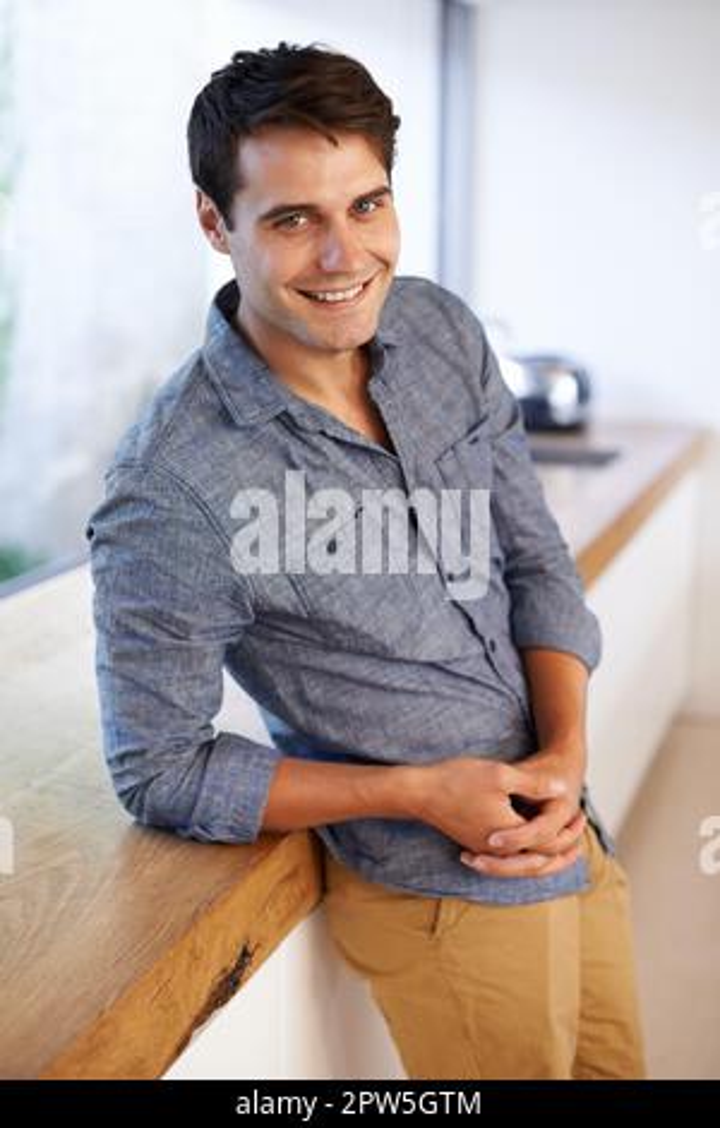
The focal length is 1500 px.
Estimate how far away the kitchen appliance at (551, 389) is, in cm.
298.0
